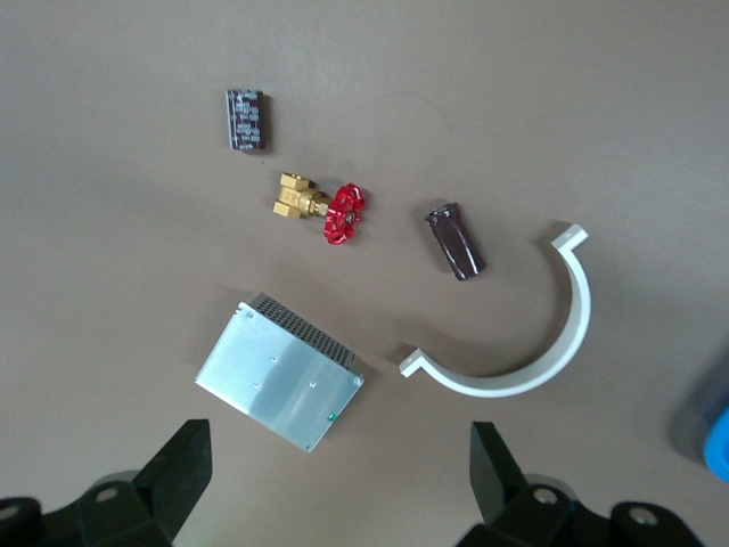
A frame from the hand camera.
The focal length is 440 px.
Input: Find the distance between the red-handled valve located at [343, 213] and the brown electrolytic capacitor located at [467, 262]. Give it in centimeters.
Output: ~11.1 cm
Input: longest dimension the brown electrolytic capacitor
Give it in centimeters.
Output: ~6.4 cm
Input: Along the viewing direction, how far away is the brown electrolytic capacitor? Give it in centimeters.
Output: ~37.0 cm
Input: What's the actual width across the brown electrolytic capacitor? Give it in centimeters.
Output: ~2.6 cm
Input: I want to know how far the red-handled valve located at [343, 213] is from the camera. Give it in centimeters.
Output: ~35.0 cm
